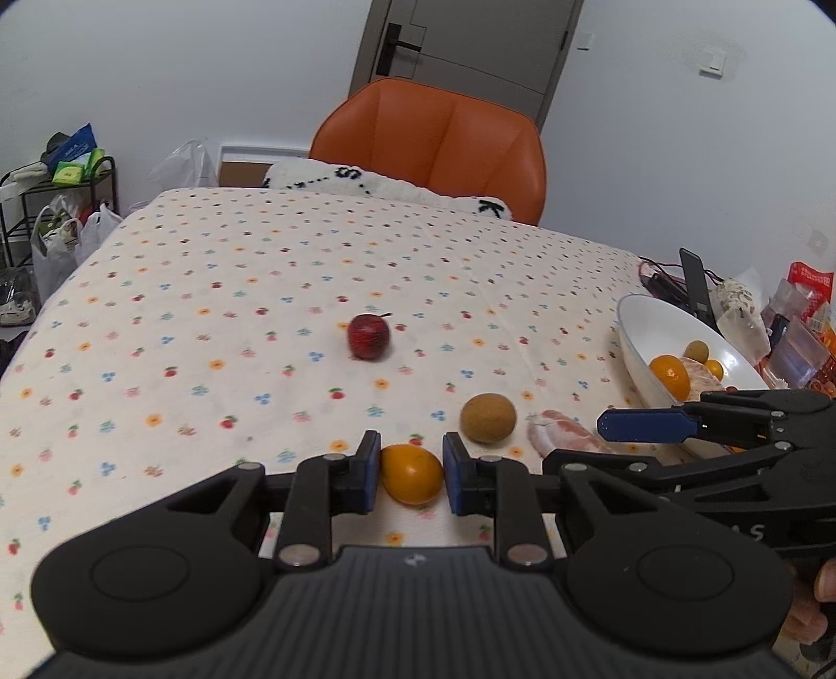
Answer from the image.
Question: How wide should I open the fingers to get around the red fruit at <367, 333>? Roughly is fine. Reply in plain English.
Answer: The width across the red fruit at <367, 333> works out to 24 millimetres.

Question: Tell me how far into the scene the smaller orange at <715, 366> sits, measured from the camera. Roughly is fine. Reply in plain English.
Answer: The z-distance from the camera to the smaller orange at <715, 366> is 279 millimetres.

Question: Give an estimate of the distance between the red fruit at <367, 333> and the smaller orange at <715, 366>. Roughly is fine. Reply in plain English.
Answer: The 3D distance between the red fruit at <367, 333> and the smaller orange at <715, 366> comes to 311 millimetres.

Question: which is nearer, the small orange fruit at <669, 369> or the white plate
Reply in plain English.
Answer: Between the small orange fruit at <669, 369> and the white plate, the lens is nearest to the small orange fruit.

